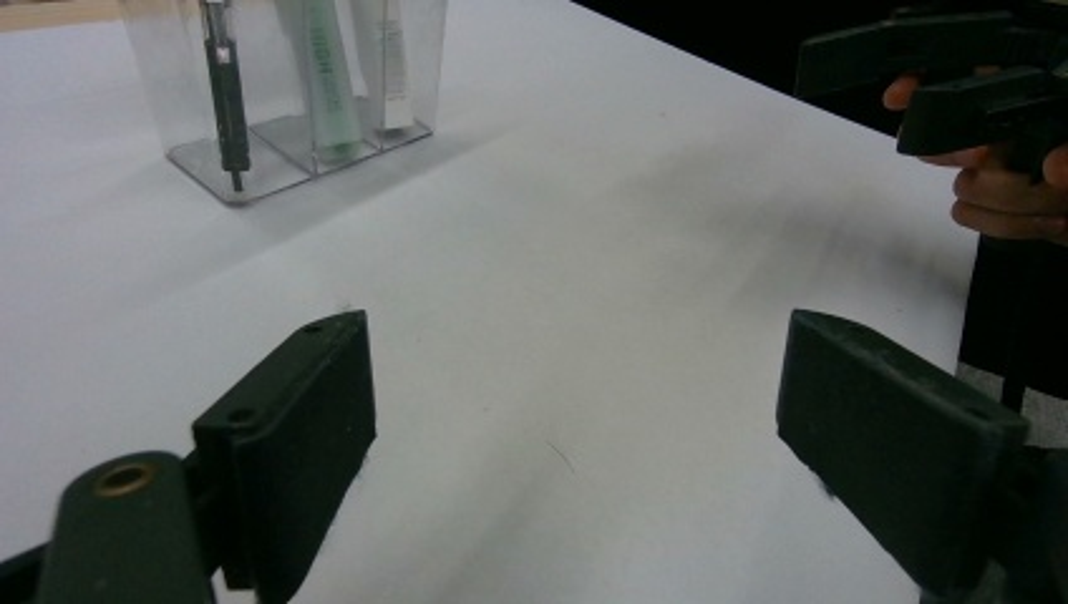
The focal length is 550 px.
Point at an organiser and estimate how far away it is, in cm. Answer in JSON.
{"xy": [290, 81], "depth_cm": 22.4}
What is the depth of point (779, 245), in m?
0.31
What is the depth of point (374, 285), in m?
0.22
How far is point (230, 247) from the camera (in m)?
0.22
